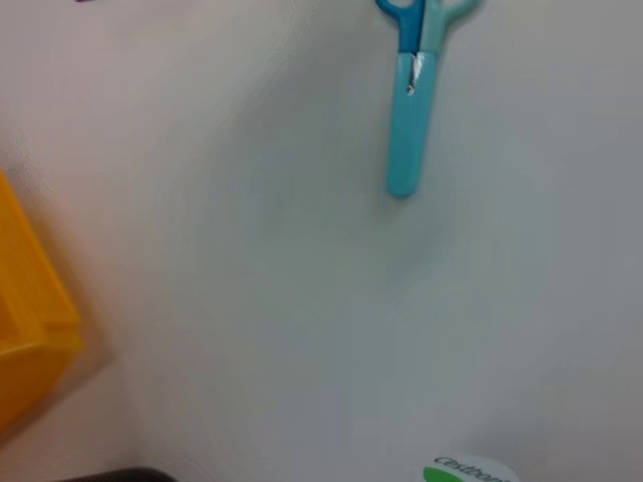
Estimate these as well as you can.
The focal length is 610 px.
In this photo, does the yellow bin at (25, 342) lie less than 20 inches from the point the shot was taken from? yes
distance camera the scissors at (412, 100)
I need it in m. About 0.294 metres.
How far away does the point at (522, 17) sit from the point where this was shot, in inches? Roughly 11.4 inches from the viewpoint.
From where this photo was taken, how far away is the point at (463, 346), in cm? Around 26.5 centimetres.
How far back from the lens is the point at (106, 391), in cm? Around 31.9 centimetres.
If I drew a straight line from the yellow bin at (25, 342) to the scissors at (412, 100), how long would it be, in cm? About 20.2 centimetres apart.
